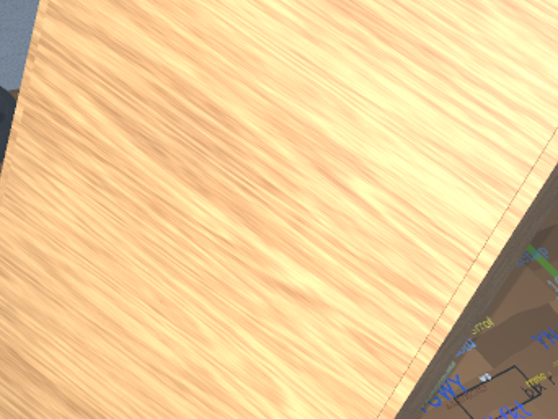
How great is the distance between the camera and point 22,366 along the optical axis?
2.518ft

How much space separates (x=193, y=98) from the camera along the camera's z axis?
58.2cm

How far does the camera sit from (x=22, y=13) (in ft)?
9.384

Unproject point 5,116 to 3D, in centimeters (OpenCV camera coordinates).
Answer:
(-29.5, -10.1, 122.8)

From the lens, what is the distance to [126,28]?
58.6 centimetres

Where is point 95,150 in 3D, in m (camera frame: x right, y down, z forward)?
(-0.103, -0.033, 0.638)

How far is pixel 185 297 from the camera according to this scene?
0.651 metres

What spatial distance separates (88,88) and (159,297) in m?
0.130

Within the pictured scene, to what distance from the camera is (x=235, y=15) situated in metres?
0.544

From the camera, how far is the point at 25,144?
2.189 feet

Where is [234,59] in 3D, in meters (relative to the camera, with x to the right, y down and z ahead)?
(-0.022, -0.074, 0.557)

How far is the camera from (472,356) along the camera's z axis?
1.239m

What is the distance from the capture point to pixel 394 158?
0.531 meters
